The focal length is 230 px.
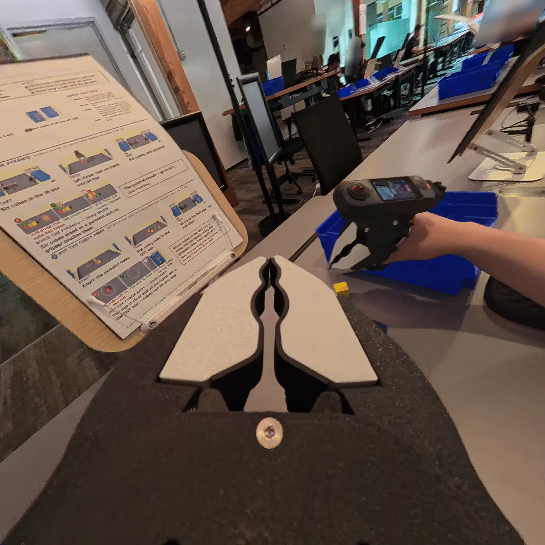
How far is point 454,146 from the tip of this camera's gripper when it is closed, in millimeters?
1286

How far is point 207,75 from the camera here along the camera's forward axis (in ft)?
14.51

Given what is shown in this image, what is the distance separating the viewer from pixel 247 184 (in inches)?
156.92

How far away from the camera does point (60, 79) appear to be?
14.72 inches

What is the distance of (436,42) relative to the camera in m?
4.84

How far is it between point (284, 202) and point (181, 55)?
3640mm

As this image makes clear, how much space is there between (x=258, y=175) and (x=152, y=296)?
1.92 metres

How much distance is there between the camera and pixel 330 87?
9.830ft

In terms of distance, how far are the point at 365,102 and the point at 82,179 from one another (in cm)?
505.3

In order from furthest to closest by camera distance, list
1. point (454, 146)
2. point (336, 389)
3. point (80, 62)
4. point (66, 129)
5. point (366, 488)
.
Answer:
point (454, 146) → point (80, 62) → point (66, 129) → point (336, 389) → point (366, 488)

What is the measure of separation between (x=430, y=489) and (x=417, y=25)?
706.5 centimetres

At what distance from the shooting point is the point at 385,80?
11.848 feet

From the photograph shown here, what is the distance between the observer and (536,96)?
3.829 feet

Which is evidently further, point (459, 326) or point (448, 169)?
point (448, 169)

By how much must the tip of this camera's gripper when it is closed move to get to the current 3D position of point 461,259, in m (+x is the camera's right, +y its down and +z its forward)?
(0.298, -0.013, 0.214)

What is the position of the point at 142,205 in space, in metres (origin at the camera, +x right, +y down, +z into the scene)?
(-0.218, -0.113, 0.385)

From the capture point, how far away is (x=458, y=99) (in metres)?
1.38

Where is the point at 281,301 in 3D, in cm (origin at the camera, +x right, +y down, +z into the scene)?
(0.4, 1.3, 10.1)

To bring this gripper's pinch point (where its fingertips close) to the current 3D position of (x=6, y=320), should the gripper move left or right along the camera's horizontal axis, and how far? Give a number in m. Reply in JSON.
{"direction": "left", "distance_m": 3.078}

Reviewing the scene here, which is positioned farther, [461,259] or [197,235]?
[197,235]

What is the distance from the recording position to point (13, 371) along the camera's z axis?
184.0 centimetres

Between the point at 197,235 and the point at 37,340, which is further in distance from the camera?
the point at 37,340

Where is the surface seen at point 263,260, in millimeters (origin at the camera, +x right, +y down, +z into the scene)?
(-5, -6, 119)

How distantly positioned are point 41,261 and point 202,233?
0.758 ft

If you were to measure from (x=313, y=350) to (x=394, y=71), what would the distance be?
233.10 inches

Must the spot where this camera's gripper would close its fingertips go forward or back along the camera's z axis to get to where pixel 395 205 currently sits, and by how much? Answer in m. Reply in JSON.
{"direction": "forward", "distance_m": 0.111}

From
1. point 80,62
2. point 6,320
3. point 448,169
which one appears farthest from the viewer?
point 6,320
